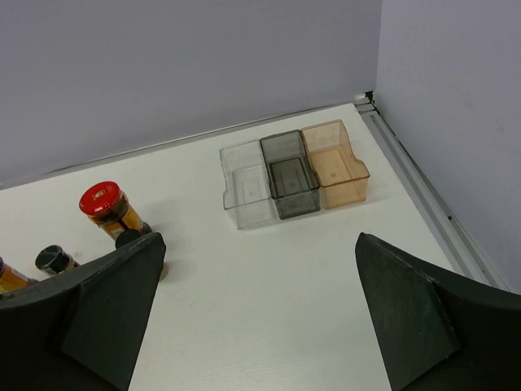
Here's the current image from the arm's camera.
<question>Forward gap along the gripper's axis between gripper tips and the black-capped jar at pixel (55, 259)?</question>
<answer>About 15.1 cm, forward only.</answer>
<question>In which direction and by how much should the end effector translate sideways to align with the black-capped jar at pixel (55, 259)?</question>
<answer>I'd say 29.9 cm to the left.</answer>
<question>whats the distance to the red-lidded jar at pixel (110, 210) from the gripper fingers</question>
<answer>Approximately 40.5 cm.</answer>
